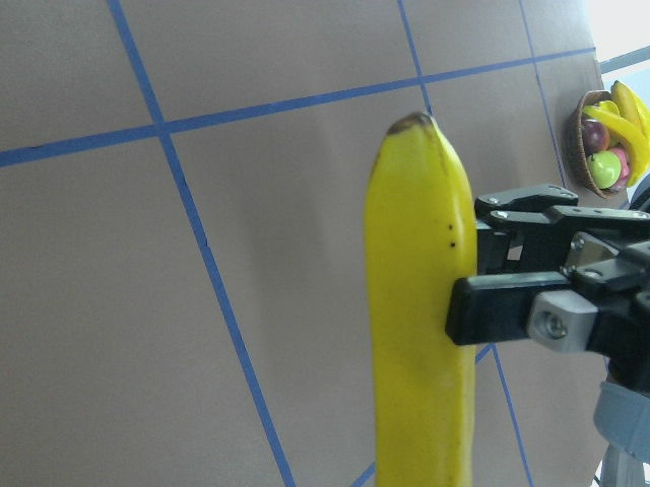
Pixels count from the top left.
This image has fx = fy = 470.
> With zero at the image's left edge, would a horizontal ruler reading at the banana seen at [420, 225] exceed one at the red apple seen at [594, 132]?
no
> If paint floods the photo upward from the bottom, does the red apple stay clear of it longer than the banana?
yes
> To bring the banana horizontally closer to the red apple, is moving it rightward in the image the wrong way?
no
> When painting this scene from back to front, would the banana be painted before the red apple?
no
